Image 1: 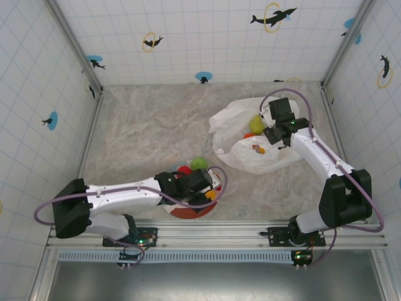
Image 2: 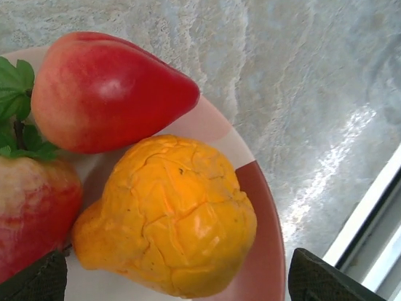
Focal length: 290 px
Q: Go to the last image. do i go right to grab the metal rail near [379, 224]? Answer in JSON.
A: {"answer": true}
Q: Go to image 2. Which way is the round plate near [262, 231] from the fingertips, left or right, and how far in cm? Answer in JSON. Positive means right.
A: {"right_cm": 4.7}
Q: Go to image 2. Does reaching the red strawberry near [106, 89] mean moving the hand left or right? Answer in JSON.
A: {"answer": "left"}
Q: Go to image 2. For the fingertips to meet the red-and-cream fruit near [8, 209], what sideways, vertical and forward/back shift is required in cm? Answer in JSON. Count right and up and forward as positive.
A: {"right_cm": -6.4, "up_cm": 0.9, "forward_cm": 1.8}
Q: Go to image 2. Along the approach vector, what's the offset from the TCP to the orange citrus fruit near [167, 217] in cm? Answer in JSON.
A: {"answer_cm": 0.8}
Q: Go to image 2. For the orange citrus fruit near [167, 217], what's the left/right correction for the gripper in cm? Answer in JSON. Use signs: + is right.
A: {"right_cm": -0.3}
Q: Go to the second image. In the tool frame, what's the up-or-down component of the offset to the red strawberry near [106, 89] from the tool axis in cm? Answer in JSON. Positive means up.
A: {"up_cm": 4.9}
